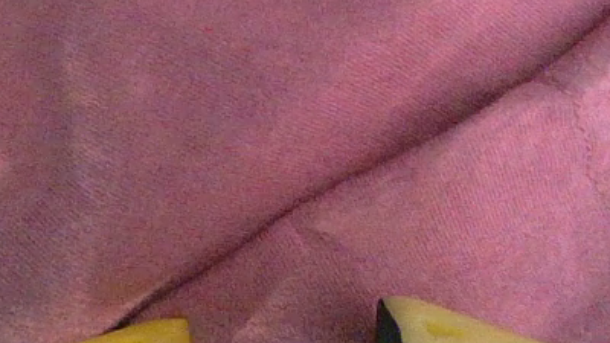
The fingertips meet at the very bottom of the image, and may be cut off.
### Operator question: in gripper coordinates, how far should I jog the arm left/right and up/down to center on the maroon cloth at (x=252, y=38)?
left: 5 millimetres, then up: 42 millimetres

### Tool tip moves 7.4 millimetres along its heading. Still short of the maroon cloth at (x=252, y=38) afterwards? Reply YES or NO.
YES

